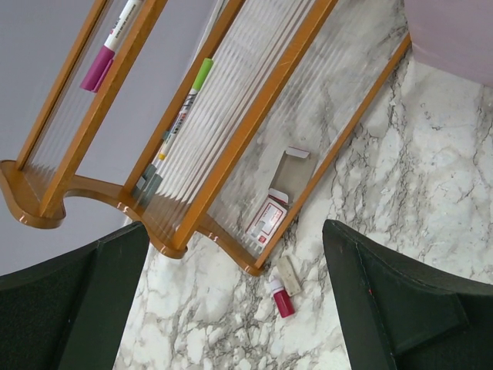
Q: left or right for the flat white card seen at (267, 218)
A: right
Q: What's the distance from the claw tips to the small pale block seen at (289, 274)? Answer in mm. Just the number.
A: 303
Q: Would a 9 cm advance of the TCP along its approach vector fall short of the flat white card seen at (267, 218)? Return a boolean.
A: true
